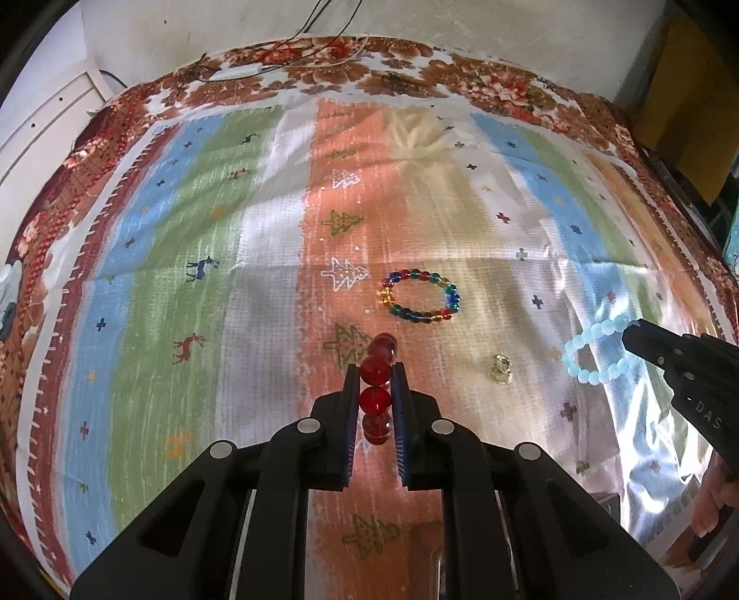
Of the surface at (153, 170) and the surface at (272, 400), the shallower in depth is the surface at (272, 400).
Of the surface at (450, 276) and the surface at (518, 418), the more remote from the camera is the surface at (450, 276).
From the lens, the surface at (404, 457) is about 71 mm away.
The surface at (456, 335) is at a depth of 235 mm.
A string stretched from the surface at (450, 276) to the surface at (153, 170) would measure 480 mm.
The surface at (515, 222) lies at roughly 309 mm from the camera.
